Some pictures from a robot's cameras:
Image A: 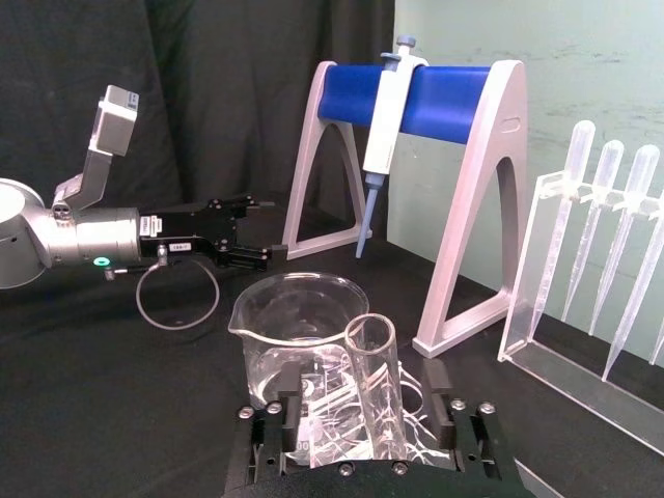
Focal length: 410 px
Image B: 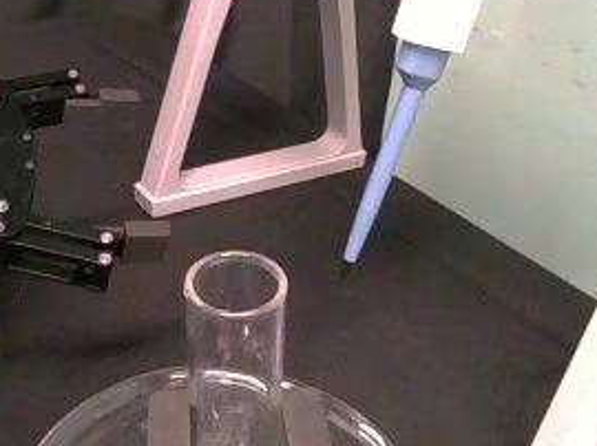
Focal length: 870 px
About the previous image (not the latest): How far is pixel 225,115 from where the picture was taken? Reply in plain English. It's about 0.843 m away.
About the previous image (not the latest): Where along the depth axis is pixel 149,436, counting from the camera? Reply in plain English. Maybe 0.330 m.
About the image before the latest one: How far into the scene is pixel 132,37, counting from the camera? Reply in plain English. 0.690 m from the camera.
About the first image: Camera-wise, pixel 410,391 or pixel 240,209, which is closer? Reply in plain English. That's pixel 410,391.
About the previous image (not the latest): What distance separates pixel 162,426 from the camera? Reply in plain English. Somewhere near 0.339 m.
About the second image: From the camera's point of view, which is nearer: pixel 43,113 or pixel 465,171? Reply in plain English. Should be pixel 43,113.
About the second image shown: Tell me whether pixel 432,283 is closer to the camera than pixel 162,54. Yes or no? Yes.
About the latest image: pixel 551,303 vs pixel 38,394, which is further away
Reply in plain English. Pixel 551,303 is further away.
